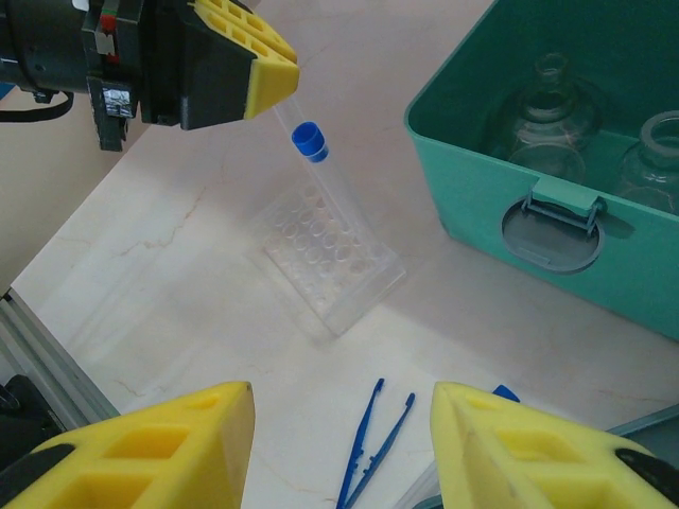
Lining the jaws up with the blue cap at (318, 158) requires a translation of 0.013 m to the left and 0.017 m up.
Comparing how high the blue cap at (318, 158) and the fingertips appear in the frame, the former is higher.
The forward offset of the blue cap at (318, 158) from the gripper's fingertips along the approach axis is 0.157 m.
